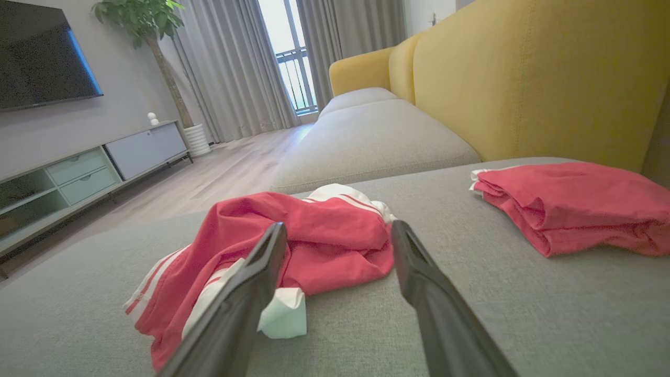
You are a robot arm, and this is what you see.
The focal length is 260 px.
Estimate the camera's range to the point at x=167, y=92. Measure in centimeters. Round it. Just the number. 318
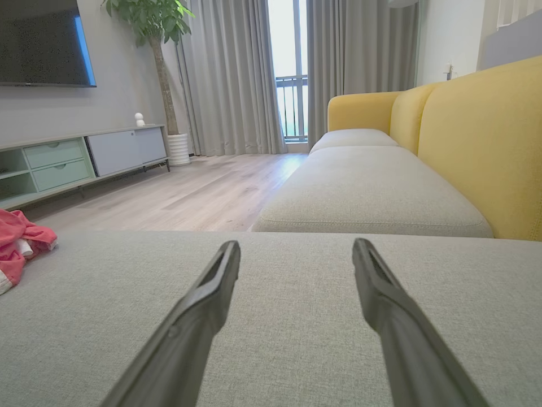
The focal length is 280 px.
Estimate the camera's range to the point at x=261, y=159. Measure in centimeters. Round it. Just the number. 354
